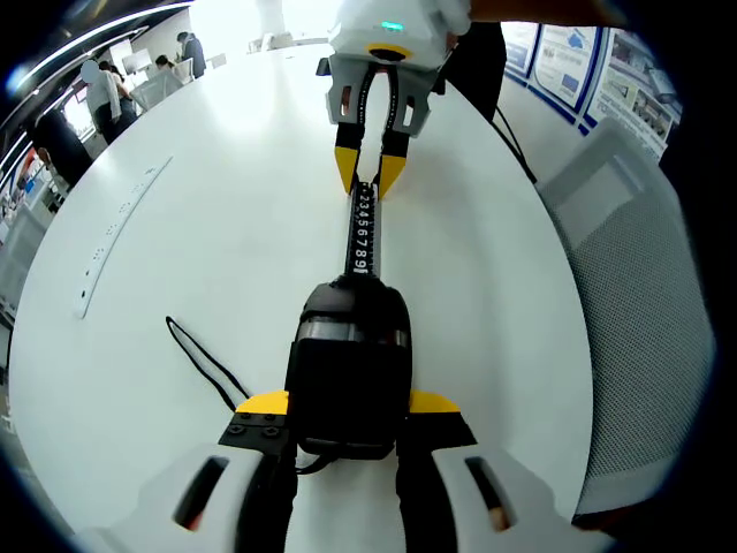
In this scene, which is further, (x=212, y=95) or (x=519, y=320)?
(x=212, y=95)

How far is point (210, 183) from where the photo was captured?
9.62 inches

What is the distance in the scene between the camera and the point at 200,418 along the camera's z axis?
0.124m

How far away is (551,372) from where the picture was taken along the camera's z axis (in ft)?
0.430

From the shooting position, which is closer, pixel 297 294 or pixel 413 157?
pixel 297 294

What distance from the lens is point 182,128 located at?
1.264 ft

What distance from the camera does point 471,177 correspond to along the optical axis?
232 millimetres

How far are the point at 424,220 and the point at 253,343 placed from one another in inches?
6.63

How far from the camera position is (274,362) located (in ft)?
0.482

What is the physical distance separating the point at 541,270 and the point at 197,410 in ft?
1.010

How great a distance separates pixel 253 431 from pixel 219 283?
141 millimetres

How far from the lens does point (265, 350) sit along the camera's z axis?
0.151 m

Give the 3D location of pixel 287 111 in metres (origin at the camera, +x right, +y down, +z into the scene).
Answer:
(-0.121, -0.290, 0.337)

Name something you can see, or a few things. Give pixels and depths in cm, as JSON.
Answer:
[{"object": "black tape measure", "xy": [348, 347], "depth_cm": 8.8}]

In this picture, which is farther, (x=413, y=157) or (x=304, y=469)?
(x=413, y=157)

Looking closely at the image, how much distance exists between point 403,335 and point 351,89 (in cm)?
18.9

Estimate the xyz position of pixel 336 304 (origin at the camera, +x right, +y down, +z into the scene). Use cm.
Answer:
(-0.8, 1.1, 9.7)

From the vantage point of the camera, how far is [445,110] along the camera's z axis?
0.332 metres
